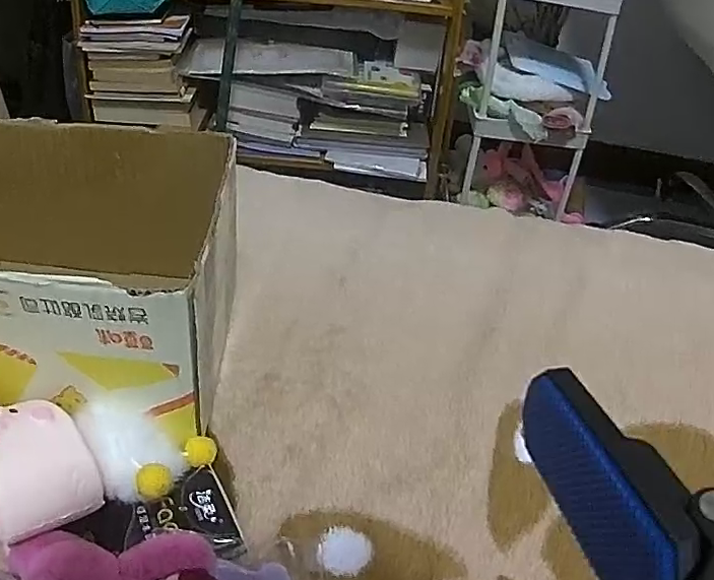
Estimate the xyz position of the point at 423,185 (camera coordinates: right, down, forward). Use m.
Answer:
(0.129, -0.199, 1.198)

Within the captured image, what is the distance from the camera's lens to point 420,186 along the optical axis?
47.41 inches

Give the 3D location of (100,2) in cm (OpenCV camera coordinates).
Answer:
(-42.7, -48.0, 91.1)

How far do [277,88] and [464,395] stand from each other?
85.9 centimetres

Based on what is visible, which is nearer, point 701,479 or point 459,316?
point 701,479

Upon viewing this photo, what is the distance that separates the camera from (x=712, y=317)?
0.449m

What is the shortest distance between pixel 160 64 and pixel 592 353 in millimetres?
908

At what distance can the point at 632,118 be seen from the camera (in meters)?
1.375

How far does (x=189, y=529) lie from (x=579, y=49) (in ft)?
3.688

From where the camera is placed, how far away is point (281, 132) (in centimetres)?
113.2

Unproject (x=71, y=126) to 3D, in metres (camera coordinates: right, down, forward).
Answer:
(-0.173, -0.097, 0.345)

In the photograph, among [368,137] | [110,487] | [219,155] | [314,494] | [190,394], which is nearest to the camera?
[110,487]

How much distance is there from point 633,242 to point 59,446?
18.85 inches

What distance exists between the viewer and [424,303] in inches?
16.93

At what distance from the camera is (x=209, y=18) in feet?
3.329

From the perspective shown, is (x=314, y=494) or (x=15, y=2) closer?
(x=314, y=494)

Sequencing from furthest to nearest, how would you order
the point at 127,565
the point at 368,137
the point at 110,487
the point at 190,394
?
the point at 368,137
the point at 190,394
the point at 110,487
the point at 127,565

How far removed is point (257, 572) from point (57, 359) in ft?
0.433

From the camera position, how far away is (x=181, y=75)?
104.7 centimetres

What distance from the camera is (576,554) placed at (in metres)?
0.296

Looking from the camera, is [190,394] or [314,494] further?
[314,494]

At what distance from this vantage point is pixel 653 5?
1.175 metres

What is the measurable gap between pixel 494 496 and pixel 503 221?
267mm
